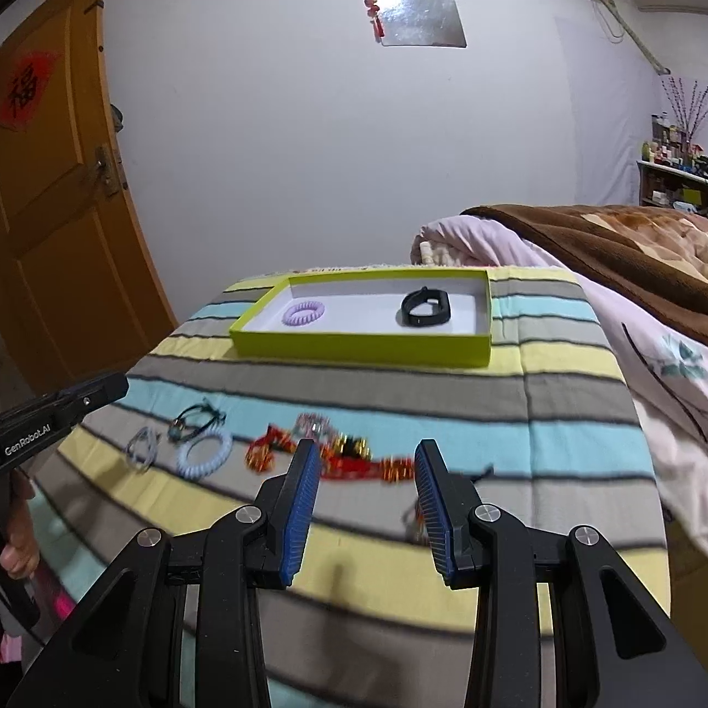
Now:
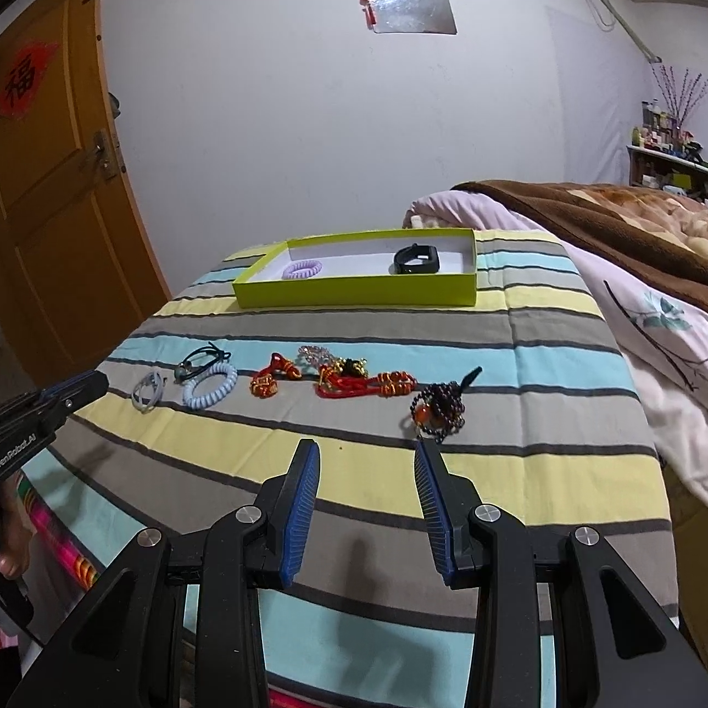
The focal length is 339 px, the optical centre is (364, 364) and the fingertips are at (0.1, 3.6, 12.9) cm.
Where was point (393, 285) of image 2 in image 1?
[400, 344]
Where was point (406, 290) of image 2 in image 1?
[414, 349]
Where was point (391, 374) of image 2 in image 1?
[395, 458]
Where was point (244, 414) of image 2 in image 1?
[239, 490]
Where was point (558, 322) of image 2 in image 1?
[577, 391]
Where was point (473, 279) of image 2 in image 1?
[487, 337]
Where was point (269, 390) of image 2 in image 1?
[265, 465]
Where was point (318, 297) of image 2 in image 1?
[319, 352]
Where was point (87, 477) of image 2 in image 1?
[82, 537]
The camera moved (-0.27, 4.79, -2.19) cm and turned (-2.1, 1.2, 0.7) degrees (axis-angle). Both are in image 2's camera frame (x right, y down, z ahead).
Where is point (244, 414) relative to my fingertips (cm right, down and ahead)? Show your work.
In image 1: (239, 490)
Lens distortion: too large to triangulate
Depth by eye ≈ 24.8 cm
Right of the camera ≈ -9.3 cm
Down from the camera ≈ 3.8 cm
From the fingertips = (right, down, depth) − fingertips = (-9.3, 3.8, 24.8) − (0.1, 3.6, 12.9) = (-9.4, 0.2, 11.9) cm
Is that point where the fingertips would close? no
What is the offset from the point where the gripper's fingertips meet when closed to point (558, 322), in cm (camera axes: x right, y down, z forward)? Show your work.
In image 1: (577, 391)
Lens distortion: too large to triangulate
Depth by eye ≈ 26.6 cm
Right of the camera ≈ 17.3 cm
Down from the camera ≈ -3.8 cm
From the fingertips = (right, down, depth) − fingertips = (17.3, -3.8, 26.6) − (0.1, 3.6, 12.9) = (17.2, -7.4, 13.7) cm
Is that point where the fingertips would close? no
